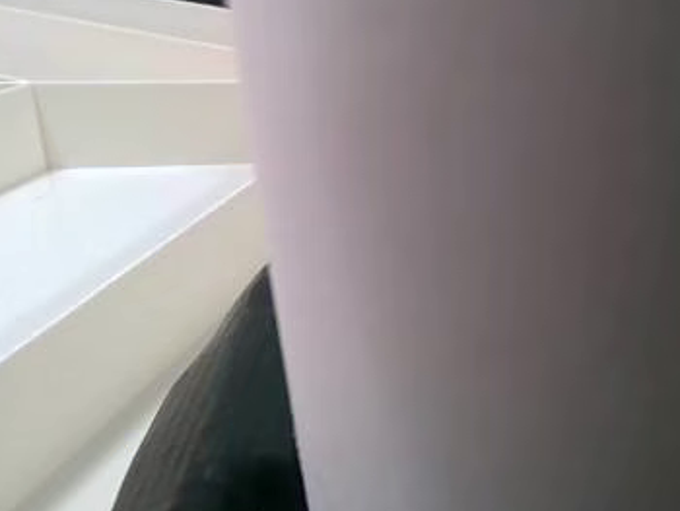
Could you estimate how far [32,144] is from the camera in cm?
33.0

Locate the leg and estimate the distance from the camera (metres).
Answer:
(609, 162), 0.043 metres

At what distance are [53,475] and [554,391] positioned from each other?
0.569 feet

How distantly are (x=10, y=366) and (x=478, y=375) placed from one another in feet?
0.504

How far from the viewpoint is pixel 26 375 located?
0.188 m

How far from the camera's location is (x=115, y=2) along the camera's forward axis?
0.381 metres

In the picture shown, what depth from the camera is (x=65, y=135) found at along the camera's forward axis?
0.336 m

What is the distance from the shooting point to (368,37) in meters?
0.046

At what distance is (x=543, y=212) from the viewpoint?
0.150 feet

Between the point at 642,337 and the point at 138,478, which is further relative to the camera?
the point at 138,478

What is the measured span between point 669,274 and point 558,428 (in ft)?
0.045

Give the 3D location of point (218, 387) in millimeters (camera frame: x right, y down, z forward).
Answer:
(-10, 11, 70)

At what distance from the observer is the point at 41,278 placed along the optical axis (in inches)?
10.61

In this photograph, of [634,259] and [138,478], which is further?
[138,478]

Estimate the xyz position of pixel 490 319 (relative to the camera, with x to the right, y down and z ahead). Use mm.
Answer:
(10, 4, 50)

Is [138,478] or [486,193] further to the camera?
[138,478]

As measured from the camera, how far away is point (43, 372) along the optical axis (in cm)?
19.2

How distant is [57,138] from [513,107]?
1.054 feet
